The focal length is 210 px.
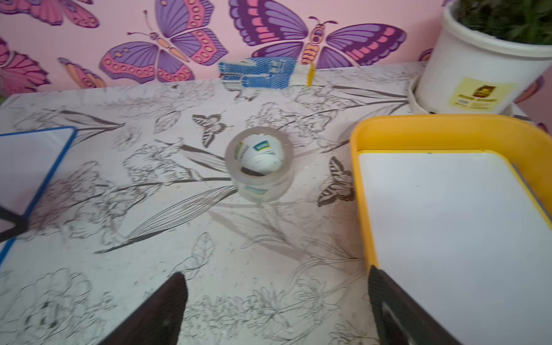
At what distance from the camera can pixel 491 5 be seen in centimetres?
26.5

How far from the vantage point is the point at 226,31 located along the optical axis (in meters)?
0.438

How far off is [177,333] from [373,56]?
1.872 feet

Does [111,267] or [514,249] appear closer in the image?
[514,249]

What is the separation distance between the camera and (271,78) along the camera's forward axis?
45.5 cm

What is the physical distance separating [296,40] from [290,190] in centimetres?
32.5

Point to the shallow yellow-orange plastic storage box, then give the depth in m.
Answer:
(437,132), 0.300 m

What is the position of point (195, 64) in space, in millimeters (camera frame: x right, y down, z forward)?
(-190, -239, 490)

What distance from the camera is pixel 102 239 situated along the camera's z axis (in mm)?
307

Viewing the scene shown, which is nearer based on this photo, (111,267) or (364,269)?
(364,269)

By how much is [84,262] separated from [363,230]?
36.3 centimetres

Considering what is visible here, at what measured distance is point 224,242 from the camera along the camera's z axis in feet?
0.958

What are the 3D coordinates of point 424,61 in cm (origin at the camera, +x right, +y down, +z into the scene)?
(35.2, -24.6, 48.5)

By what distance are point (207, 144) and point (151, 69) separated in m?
0.275

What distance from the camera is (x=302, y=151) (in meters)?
0.365

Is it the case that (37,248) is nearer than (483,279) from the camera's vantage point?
No

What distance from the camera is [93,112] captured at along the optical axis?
46.2 cm

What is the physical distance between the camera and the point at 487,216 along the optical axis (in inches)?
9.93
